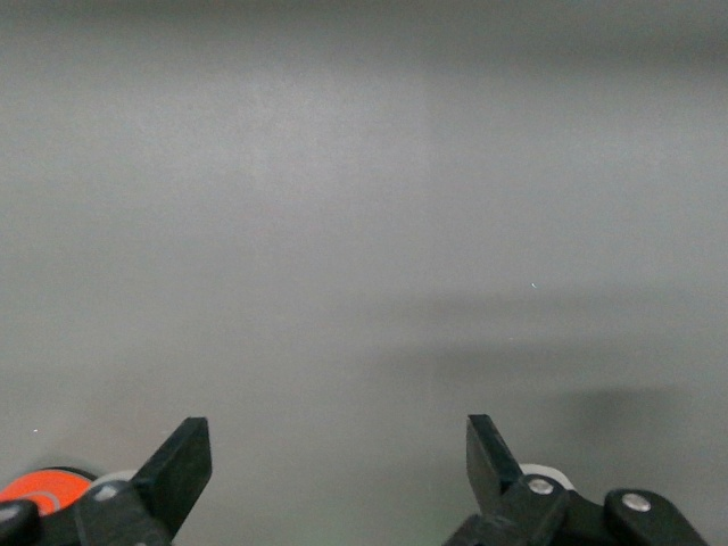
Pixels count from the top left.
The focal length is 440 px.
<question>Estimate the camera's range to the orange can at (40, 493). Roughly is fine.</question>
<answer>About 589 millimeters.</answer>
<question>Estimate the camera's range to the spot at (281, 484). Roughly is fine.</question>
<answer>About 629 millimeters.</answer>
<question>Estimate the camera's range to the spot at (681, 174). Roughly is fine.</question>
<answer>About 551 millimeters.</answer>
<question>Estimate the camera's range to the spot at (446, 40). Roughly is fine.</question>
<answer>About 526 millimeters.</answer>
<question>Estimate the camera's range to the spot at (626, 332). Roughly is fine.</question>
<answer>About 587 millimeters.</answer>
<question>Estimate the camera's range to the spot at (0, 232). Roughly is fine.</question>
<answer>About 568 millimeters.</answer>
<question>Check whether the distance from the camera to the spot at (581, 82) exceeds 1000 millimeters. Return a boolean.</question>
<answer>False</answer>
